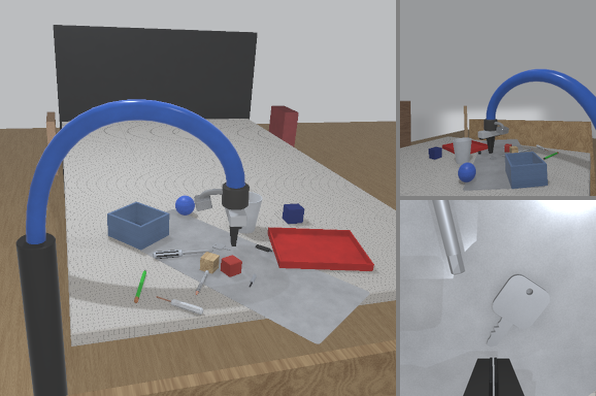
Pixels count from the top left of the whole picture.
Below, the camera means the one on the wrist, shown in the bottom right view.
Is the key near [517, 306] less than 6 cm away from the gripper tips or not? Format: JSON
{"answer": true}
